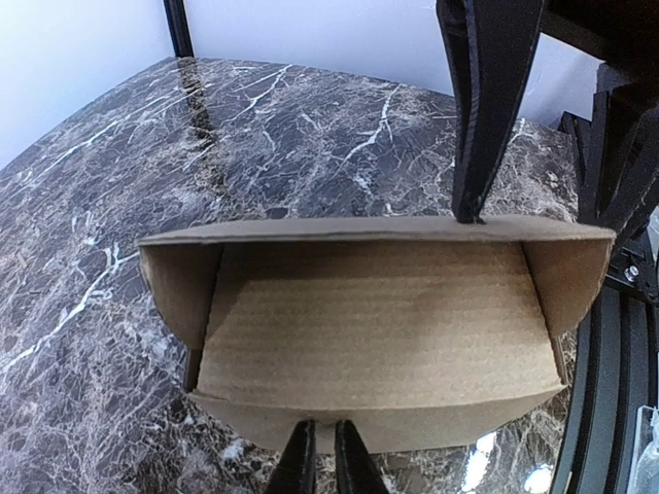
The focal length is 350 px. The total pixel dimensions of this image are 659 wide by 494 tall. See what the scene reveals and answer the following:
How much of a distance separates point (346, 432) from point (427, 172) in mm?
266

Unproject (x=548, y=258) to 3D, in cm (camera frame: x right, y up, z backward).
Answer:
(6.7, -0.3, -8.9)

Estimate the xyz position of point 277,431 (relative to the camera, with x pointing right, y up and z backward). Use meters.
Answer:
(-0.015, -0.063, -0.110)

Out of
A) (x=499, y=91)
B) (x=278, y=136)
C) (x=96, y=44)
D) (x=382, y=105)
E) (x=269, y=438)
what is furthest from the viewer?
(x=96, y=44)

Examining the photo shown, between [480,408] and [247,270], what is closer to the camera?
[480,408]

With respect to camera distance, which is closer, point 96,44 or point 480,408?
point 480,408

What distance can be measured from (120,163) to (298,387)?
357 millimetres

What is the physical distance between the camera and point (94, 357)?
0.195 metres

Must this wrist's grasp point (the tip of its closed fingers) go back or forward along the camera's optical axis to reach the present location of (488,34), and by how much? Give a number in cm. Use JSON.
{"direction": "back", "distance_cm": 3.5}

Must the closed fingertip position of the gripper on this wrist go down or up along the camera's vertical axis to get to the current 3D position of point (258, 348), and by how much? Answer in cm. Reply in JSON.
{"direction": "up", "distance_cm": 2.7}

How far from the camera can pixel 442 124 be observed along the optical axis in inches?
14.23

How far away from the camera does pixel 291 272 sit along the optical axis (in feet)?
0.343

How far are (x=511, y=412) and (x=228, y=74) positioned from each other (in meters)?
0.540

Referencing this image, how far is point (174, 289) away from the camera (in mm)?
83

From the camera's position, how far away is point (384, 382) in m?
0.086

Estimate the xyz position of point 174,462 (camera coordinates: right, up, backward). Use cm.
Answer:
(-7.9, -11.6, -15.6)

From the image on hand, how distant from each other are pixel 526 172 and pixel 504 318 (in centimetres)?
27.8

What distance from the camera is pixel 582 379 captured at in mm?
172

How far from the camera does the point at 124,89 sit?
495 millimetres

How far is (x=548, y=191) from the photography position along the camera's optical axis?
11.23 inches

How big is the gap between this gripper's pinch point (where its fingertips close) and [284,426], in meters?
0.017

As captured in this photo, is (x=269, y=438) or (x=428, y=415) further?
(x=269, y=438)

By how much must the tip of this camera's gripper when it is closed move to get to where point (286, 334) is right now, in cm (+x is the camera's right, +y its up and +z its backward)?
(-1.2, 3.0, -0.3)

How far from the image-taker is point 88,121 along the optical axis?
1.400 feet

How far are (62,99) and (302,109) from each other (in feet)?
1.435

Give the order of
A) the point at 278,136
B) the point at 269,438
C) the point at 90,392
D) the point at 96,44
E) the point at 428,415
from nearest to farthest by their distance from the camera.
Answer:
1. the point at 428,415
2. the point at 269,438
3. the point at 90,392
4. the point at 278,136
5. the point at 96,44

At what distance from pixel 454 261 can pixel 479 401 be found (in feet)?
0.138
